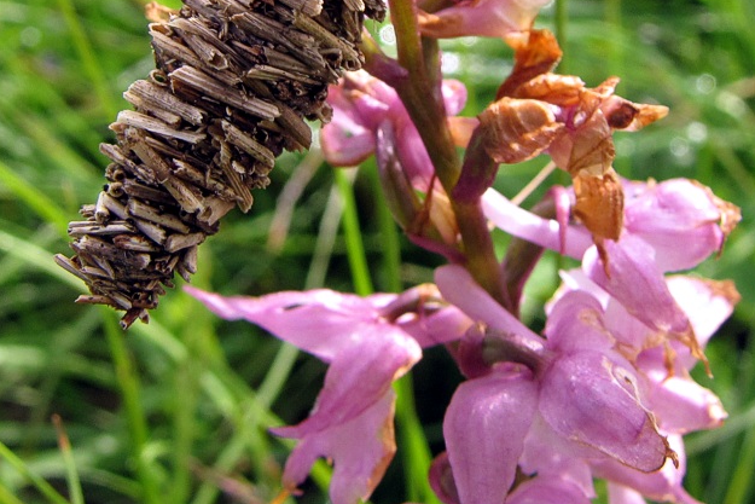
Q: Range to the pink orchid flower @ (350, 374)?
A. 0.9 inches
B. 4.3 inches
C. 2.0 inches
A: B.
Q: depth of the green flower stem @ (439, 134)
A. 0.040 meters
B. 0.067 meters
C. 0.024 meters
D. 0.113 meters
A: D.
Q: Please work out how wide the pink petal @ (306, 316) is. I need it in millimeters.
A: 4 millimeters
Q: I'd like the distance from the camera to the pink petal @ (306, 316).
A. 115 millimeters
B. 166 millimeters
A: A.
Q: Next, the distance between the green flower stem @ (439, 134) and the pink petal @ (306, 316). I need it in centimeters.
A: 1.5 centimeters
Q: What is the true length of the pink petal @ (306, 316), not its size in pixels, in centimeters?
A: 1.4 centimeters
